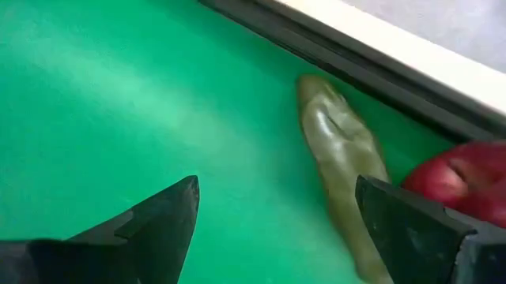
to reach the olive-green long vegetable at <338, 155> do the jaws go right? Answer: yes
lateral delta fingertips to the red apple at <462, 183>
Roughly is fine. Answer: 0.07 metres to the right
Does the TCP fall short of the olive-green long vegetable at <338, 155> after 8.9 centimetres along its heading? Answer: no
